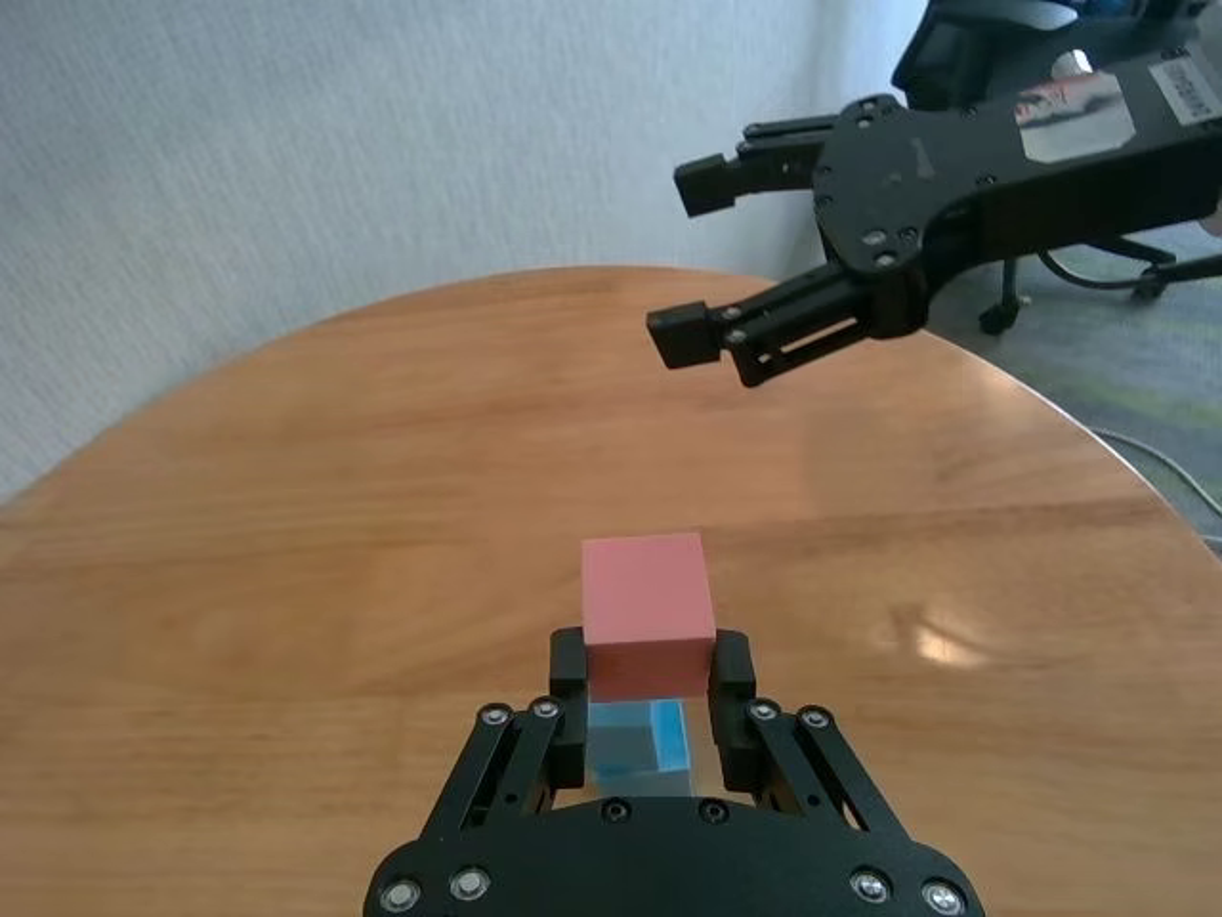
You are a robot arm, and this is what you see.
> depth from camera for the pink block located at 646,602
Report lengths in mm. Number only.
177
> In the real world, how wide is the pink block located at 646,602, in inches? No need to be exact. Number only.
1
